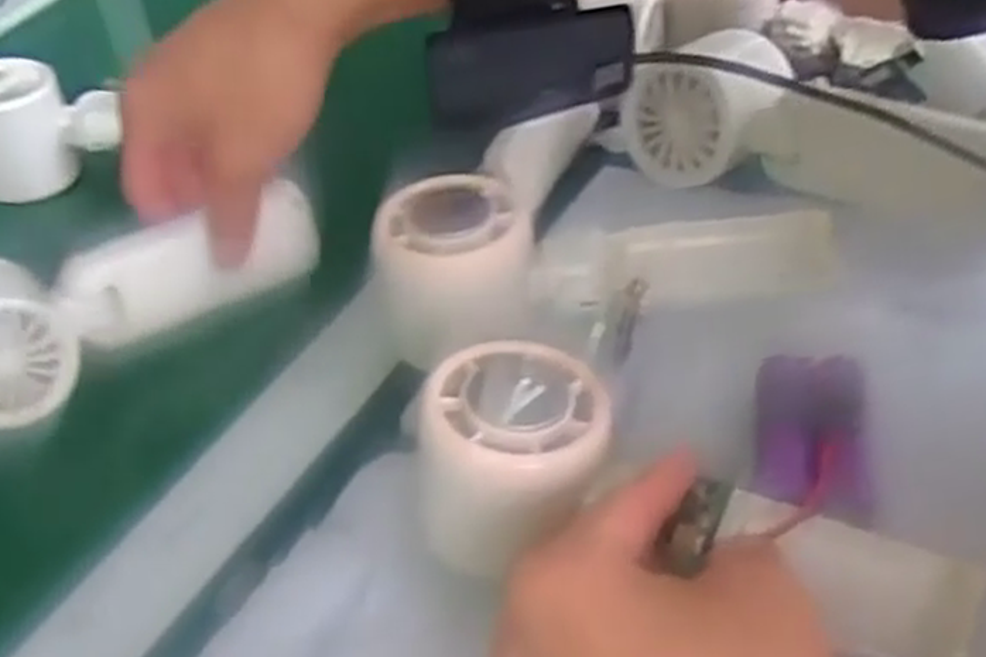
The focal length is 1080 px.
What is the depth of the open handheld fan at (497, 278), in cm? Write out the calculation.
Edge pixels: (380, 310), (831, 218)
Real size ≈ 17.1 cm
Size in pixels = √((831 − 380)² + (310 − 218)²) = 460 px
Distance = focal length × real size ÷ size in pixels = 1080 × 17.1 ÷ 460 = 40.1 cm
